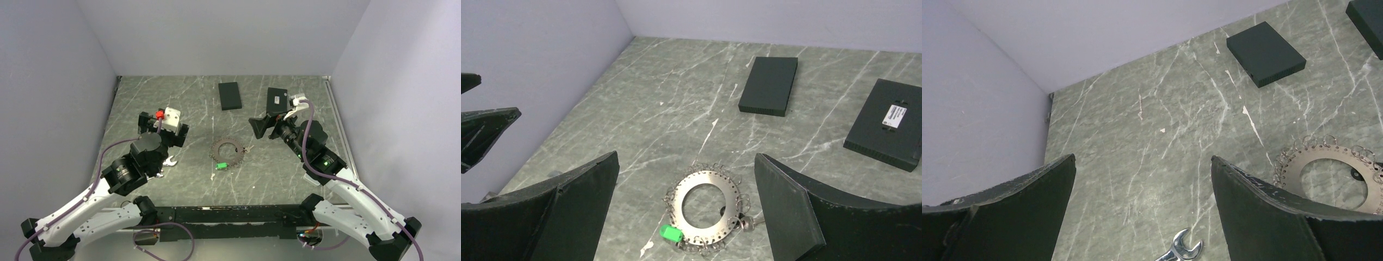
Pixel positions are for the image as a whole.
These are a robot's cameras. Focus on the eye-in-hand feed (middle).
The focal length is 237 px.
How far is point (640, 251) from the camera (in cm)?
43.7
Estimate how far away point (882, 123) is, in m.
0.402
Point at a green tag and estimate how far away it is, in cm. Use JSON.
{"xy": [671, 234], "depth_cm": 42.2}
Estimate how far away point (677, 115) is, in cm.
60.3
